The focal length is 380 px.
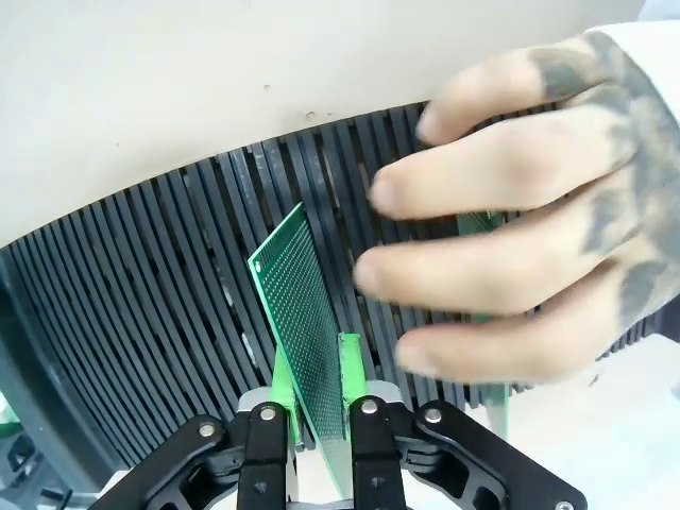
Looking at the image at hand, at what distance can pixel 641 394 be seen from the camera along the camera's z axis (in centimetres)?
26.7

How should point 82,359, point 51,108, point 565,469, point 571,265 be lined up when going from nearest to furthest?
point 571,265
point 51,108
point 82,359
point 565,469

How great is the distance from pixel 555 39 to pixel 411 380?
21.8 centimetres

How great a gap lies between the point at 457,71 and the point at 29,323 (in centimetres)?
28.7

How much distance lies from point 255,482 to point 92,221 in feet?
0.534

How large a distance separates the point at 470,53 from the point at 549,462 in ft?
1.085

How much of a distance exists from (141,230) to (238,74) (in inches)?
3.61

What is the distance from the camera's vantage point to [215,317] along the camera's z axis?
19.1 centimetres

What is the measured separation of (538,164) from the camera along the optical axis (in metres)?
0.077

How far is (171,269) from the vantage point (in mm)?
184

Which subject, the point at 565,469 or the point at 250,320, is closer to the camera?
the point at 250,320

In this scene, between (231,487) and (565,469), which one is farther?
(565,469)

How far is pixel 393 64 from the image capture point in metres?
0.175

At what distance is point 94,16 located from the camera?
0.152 m

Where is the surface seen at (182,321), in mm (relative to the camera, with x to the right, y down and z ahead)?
(-83, 30, 190)

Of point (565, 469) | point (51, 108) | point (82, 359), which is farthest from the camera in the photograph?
point (565, 469)

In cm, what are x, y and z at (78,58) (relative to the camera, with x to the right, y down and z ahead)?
(-14.8, -11.5, 15.9)

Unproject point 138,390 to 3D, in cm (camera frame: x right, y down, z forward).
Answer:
(-12.4, 7.8, 20.5)

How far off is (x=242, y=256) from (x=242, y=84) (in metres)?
0.087

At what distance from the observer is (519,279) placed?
0.085m

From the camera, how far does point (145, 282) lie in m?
0.184

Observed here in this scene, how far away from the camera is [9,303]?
0.169 metres
